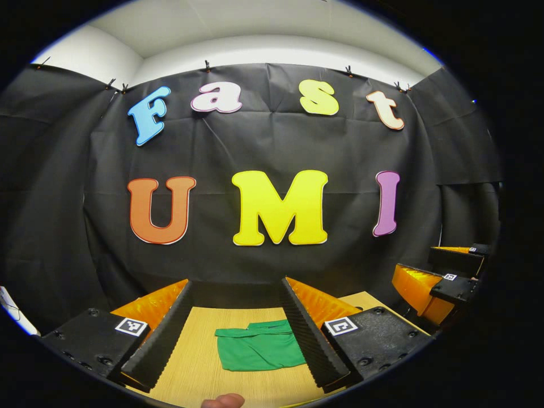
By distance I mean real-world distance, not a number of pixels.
The direct distance between the spot at pixel x=305, y=178 and the spot at pixel x=369, y=248 works out to 40.6 centimetres.
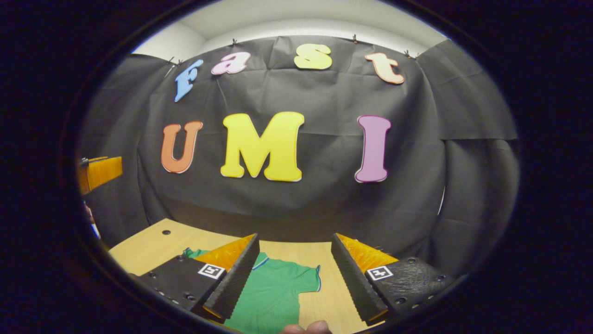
The direct distance between the spot at pixel x=251, y=200 and the spot at pixel x=281, y=163 works out to 21.3 centimetres.
